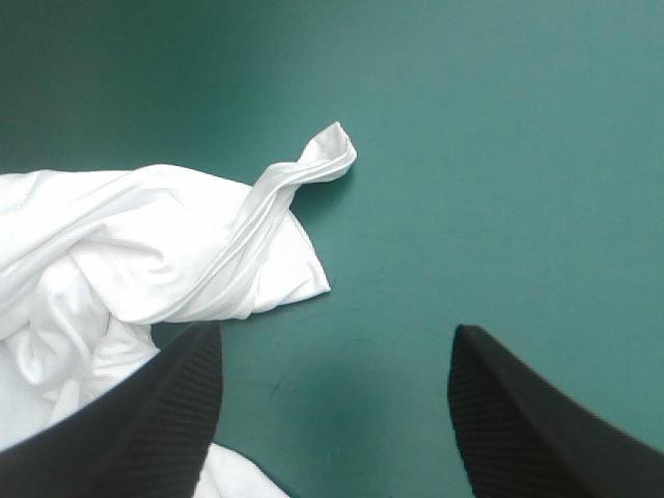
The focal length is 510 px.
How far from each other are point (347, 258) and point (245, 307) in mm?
83

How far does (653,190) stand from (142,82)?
0.42m

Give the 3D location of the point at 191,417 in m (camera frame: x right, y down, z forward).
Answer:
(-0.027, 0.037, 0.099)

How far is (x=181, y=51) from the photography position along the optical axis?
442 mm

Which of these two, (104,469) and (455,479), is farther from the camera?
(455,479)

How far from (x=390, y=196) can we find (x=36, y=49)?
1.079 feet

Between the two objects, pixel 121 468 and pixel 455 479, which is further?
pixel 455 479

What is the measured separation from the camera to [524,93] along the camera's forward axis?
42.4cm

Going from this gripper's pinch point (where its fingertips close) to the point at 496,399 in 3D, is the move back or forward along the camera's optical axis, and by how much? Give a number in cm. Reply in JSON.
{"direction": "back", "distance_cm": 2.9}

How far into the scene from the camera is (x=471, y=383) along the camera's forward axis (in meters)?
0.10

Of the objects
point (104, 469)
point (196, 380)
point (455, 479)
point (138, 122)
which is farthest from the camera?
point (138, 122)

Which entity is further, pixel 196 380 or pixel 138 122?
pixel 138 122

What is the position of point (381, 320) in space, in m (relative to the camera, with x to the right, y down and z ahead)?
(0.037, 0.069, 0.371)

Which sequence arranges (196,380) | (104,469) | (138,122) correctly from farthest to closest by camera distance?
(138,122) > (196,380) > (104,469)

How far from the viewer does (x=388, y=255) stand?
0.39m

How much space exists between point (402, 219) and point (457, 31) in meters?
0.18

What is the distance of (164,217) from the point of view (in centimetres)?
36.0

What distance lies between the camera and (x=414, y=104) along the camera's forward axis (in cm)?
42.3

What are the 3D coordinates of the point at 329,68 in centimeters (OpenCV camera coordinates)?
(-0.1, -13.2, 43.4)

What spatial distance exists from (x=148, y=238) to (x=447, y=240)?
0.21 m

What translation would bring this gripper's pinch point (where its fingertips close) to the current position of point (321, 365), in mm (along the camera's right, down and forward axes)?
(-8, 68, 240)

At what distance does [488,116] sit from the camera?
16.46 inches

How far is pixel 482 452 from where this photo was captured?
0.10 meters

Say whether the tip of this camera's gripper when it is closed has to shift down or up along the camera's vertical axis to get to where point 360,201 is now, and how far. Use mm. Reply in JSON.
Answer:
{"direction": "up", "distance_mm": 50}

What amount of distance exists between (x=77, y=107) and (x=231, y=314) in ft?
0.72

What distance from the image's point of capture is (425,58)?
17.14 inches

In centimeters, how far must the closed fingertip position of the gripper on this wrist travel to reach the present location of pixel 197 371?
3.5
